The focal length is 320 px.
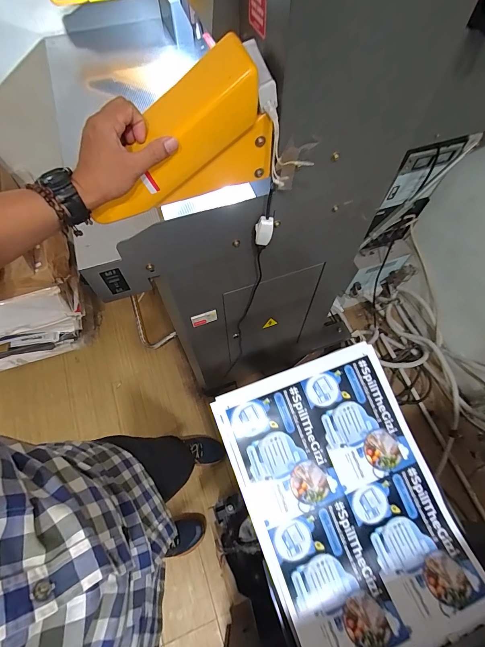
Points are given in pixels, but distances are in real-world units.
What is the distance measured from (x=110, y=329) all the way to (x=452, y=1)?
4.891 feet

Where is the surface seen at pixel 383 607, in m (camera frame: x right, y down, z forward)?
(0.226, 0.455, 0.514)

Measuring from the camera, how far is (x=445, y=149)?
1.00 meters

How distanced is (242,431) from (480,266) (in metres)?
1.20

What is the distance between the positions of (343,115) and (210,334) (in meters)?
0.58

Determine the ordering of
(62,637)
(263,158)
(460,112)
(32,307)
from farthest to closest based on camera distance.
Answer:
(32,307), (460,112), (263,158), (62,637)

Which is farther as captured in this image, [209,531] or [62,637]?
[209,531]

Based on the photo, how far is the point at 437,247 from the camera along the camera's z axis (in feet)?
4.43

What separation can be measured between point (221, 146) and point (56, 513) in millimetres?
441

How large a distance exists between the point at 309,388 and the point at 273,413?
0.09 metres

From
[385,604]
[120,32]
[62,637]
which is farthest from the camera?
[120,32]

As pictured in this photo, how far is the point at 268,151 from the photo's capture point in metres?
0.46

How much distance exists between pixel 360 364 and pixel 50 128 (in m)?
1.21

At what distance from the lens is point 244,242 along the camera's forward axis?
1.943 feet

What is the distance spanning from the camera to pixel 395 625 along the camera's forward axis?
1.640 ft

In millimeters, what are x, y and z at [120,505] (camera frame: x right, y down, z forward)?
(-157, 235, 413)

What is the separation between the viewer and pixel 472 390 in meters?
1.30

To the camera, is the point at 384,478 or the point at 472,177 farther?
the point at 472,177

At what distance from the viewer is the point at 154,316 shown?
1.49m

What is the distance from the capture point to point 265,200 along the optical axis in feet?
1.72

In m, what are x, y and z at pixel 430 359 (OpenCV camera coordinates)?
(0.849, 0.164, 1.444)

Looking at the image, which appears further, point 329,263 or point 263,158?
point 329,263

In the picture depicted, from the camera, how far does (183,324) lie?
789 mm
